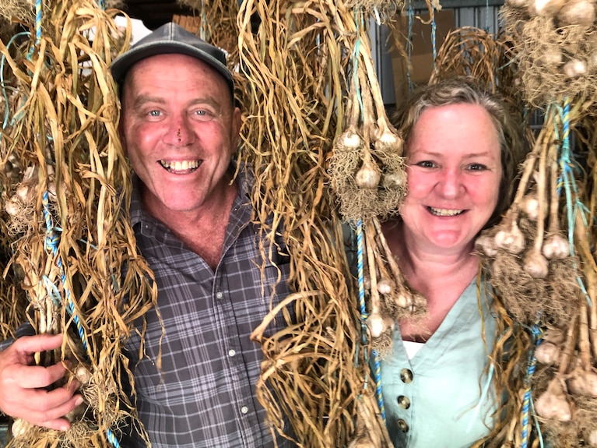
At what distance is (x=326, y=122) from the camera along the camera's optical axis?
76 centimetres

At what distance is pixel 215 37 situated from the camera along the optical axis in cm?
127

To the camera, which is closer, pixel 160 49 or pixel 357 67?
pixel 357 67

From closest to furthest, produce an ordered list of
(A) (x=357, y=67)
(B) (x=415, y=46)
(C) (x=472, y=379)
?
1. (A) (x=357, y=67)
2. (C) (x=472, y=379)
3. (B) (x=415, y=46)

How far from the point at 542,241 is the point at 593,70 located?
27 cm

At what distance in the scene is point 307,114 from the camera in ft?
2.51

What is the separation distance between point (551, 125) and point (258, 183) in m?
0.50

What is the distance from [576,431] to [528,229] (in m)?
0.33

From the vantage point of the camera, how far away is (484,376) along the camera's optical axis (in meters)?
0.85

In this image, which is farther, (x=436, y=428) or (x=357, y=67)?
(x=436, y=428)

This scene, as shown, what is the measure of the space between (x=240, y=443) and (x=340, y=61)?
75 centimetres

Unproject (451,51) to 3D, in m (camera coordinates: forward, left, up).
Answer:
(1.05, -0.37, 0.41)

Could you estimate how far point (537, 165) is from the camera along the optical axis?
0.74 m

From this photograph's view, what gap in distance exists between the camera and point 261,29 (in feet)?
2.37

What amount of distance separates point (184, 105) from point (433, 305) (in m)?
0.67

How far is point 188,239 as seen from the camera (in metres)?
0.97

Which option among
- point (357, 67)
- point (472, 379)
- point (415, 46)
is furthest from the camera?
point (415, 46)

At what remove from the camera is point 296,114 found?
0.73 meters

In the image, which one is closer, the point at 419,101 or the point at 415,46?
the point at 419,101

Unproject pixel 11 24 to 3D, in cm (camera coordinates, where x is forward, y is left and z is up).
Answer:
(81, 52, 36)

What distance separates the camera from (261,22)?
2.37 ft

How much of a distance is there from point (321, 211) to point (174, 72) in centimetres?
41

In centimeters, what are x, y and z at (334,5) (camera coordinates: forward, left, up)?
(72, -6, 36)
